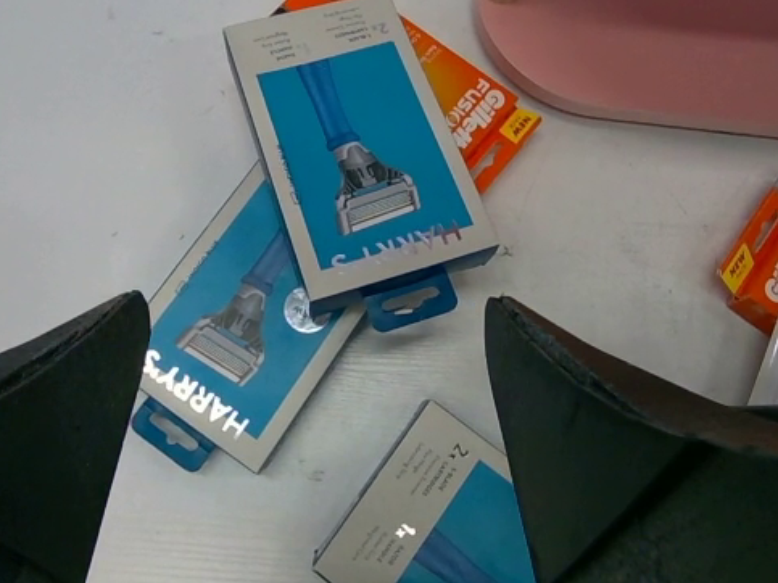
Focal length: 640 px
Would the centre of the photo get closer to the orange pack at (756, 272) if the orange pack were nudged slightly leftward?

yes

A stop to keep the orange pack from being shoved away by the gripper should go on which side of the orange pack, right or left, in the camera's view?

right

